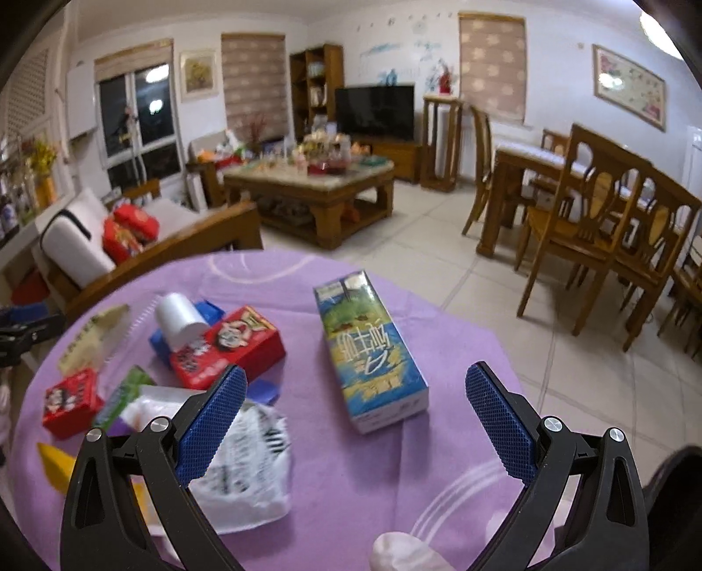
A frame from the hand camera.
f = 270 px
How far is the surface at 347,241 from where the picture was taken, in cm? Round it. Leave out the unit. 197
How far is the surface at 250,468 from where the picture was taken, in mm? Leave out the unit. 125
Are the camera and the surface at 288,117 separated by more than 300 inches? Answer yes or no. No
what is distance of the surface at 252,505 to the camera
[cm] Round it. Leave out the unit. 11
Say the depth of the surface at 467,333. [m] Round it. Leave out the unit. 0.25
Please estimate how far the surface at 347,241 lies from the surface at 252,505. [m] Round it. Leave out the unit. 1.93
